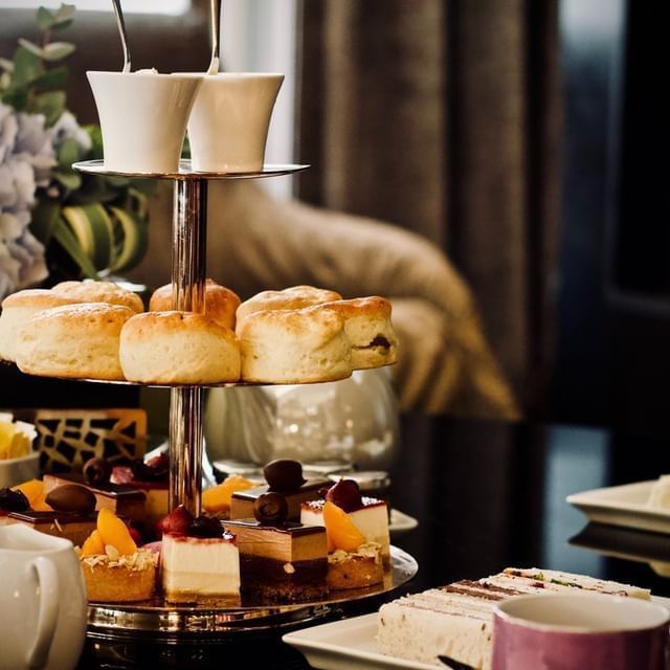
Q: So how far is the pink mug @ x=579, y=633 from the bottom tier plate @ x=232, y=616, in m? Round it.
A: 0.3 metres
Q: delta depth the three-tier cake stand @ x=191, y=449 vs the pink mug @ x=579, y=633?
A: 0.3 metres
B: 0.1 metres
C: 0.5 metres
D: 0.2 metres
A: A
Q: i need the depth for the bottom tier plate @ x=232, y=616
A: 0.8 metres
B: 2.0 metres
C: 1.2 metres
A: C
